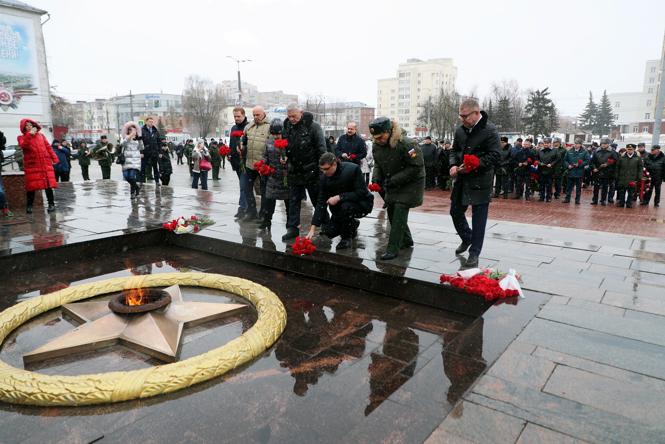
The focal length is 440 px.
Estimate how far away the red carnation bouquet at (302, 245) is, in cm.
549.6
